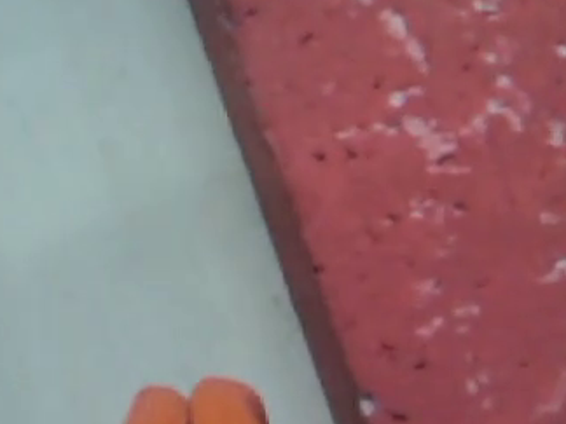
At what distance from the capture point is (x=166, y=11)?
0.541 feet

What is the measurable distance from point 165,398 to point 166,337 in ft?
0.17

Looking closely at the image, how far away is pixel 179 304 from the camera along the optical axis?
160mm

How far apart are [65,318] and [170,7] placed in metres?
0.06

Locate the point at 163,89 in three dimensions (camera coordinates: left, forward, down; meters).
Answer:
(0.023, 0.163, -0.023)

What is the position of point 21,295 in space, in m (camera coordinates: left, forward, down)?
(0.049, 0.158, 0.016)

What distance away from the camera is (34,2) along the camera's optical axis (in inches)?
6.44

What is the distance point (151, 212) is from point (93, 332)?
2.5cm

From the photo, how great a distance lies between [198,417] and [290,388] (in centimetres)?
5.9

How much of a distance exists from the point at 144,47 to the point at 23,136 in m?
0.03

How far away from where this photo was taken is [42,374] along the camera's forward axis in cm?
15.7

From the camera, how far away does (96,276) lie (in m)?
0.16

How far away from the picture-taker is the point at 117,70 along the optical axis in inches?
6.43

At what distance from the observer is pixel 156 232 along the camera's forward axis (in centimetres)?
16.1

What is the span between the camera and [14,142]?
16.1cm

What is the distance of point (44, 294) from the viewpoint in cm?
15.8

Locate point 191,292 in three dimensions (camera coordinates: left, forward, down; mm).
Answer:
(17, 160, 15)

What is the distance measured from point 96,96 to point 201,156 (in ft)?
0.08
